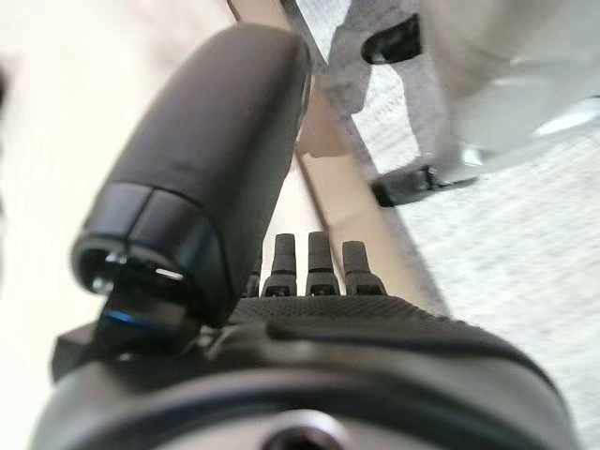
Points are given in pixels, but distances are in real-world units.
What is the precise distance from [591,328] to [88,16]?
0.823m

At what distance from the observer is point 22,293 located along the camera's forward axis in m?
0.246

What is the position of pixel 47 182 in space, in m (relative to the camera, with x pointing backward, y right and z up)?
(-0.257, -0.208, 0.036)

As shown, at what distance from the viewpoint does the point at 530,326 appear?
1.597 ft

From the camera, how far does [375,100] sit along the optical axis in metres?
0.610

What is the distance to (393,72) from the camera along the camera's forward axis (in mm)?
600

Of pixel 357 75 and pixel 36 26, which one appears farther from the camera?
pixel 357 75

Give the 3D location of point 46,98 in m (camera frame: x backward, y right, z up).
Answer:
(-0.274, -0.224, 0.120)

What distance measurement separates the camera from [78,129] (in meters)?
0.260

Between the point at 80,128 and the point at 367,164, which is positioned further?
the point at 367,164

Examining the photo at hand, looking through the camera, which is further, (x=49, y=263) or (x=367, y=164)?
(x=367, y=164)

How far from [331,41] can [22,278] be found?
2.310 ft

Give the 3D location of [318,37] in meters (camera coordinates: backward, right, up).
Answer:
(-0.662, 0.094, 0.430)

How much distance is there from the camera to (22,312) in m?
0.244

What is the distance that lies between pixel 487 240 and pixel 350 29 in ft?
1.726

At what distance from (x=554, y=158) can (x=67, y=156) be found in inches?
28.08

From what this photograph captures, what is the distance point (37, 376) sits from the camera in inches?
9.07

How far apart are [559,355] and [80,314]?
691 millimetres

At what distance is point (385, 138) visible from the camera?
0.598 meters

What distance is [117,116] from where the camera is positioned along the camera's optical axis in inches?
10.07

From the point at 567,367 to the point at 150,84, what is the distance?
73.1 cm
